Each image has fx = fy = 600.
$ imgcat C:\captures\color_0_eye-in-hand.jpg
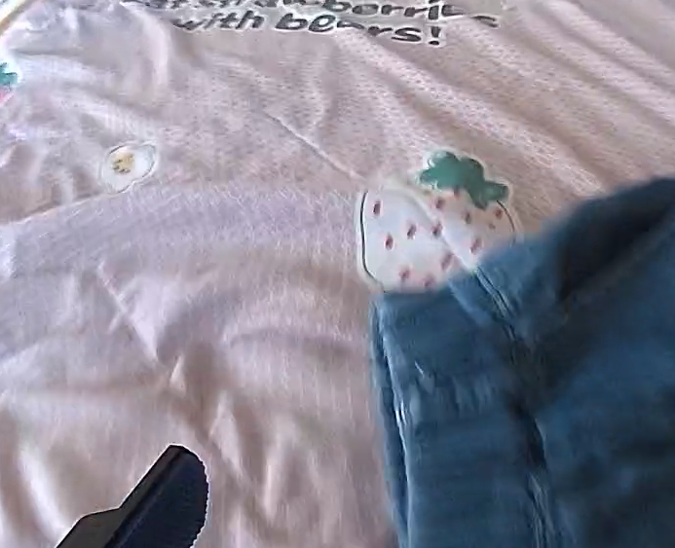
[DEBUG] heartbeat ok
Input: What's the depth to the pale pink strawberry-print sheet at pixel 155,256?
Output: 23 cm
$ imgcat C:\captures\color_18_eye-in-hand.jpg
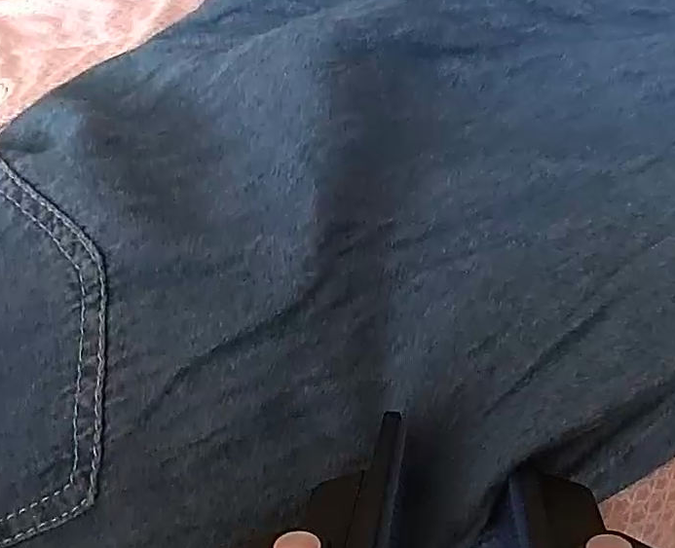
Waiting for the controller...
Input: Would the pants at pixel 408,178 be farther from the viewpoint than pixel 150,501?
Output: Yep
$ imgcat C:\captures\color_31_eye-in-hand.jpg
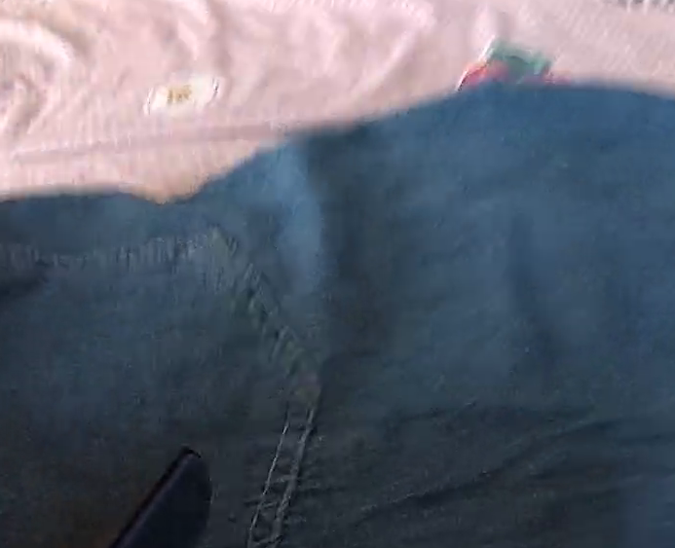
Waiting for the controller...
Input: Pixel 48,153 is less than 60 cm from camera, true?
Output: Yep
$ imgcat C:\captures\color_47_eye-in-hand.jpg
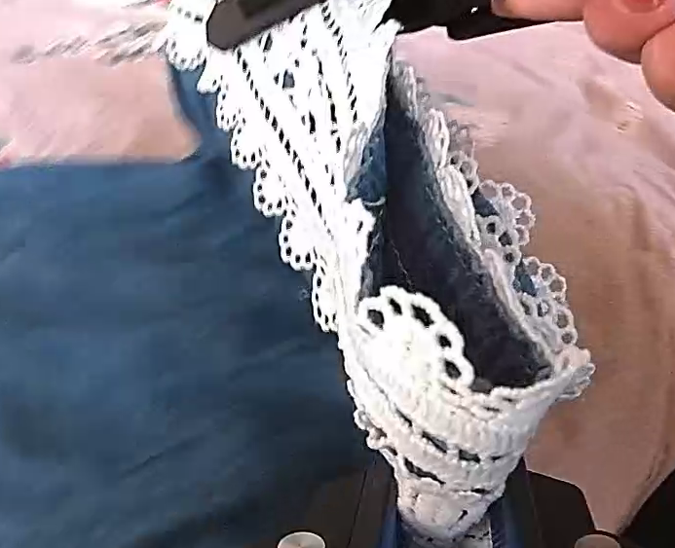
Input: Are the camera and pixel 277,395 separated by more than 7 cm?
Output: Yep
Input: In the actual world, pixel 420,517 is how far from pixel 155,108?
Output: 29 cm
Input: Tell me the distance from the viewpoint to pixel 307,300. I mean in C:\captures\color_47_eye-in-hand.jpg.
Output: 21 cm
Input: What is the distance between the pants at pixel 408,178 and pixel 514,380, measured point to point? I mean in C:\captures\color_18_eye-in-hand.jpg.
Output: 6 cm
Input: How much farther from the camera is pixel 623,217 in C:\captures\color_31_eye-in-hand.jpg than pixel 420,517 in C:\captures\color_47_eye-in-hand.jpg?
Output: 7 cm
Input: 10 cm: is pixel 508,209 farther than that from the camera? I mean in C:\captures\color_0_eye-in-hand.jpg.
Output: Yep
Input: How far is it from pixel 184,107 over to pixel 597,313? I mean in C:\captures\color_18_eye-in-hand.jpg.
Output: 12 cm
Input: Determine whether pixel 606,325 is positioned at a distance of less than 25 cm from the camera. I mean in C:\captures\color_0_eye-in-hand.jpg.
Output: Yep
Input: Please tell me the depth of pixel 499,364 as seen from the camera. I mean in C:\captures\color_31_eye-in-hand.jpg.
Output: 14 cm
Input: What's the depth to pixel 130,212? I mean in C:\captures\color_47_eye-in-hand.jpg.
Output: 21 cm
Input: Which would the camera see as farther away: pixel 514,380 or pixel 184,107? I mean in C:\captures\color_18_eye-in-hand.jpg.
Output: Pixel 184,107
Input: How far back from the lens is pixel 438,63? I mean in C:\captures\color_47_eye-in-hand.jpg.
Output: 41 cm
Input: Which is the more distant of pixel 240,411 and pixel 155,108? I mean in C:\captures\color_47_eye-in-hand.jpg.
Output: Pixel 155,108
